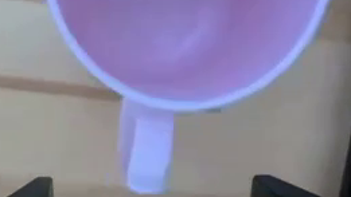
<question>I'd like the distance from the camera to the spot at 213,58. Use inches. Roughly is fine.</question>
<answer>8 inches</answer>
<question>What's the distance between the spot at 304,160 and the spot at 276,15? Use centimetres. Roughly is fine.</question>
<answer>11 centimetres</answer>
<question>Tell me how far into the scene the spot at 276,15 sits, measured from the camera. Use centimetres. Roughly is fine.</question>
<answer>16 centimetres</answer>
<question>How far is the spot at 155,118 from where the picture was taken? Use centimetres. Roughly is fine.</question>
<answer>15 centimetres</answer>
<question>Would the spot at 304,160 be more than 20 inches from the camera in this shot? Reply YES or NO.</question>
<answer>NO</answer>
